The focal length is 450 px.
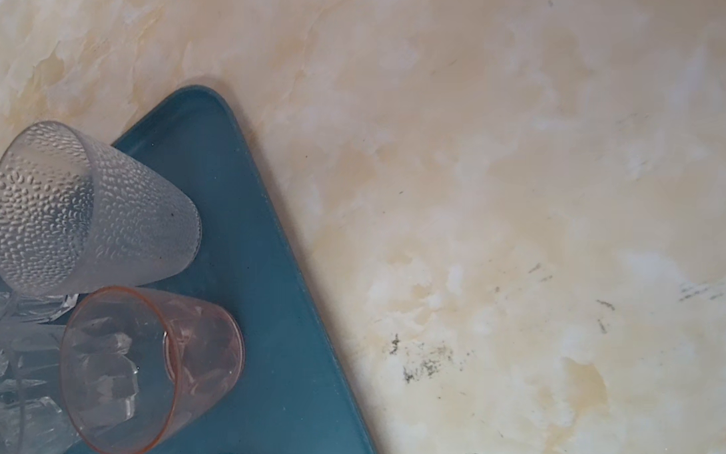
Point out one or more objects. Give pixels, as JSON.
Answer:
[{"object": "pink glass", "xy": [149, 372]}]

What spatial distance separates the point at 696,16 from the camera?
0.229 meters

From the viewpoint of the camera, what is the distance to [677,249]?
0.218m

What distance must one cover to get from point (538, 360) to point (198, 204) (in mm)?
204

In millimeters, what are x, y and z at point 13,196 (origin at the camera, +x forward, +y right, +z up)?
(196, -178, 16)

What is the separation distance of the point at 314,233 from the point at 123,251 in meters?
0.106

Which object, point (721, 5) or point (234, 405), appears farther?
point (234, 405)

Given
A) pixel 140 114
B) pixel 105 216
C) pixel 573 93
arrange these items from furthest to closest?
pixel 140 114, pixel 573 93, pixel 105 216

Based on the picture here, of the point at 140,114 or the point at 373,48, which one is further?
the point at 140,114

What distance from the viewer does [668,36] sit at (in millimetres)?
230

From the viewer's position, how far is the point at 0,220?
0.193 metres

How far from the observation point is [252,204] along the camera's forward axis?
0.877ft

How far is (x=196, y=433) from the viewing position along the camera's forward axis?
25.8cm

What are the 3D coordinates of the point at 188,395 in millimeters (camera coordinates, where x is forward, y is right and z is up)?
(194, -82, -74)

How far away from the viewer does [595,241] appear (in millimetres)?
225

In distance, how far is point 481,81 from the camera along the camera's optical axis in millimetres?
246

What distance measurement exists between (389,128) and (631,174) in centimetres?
10.6

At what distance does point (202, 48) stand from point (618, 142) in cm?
23.9
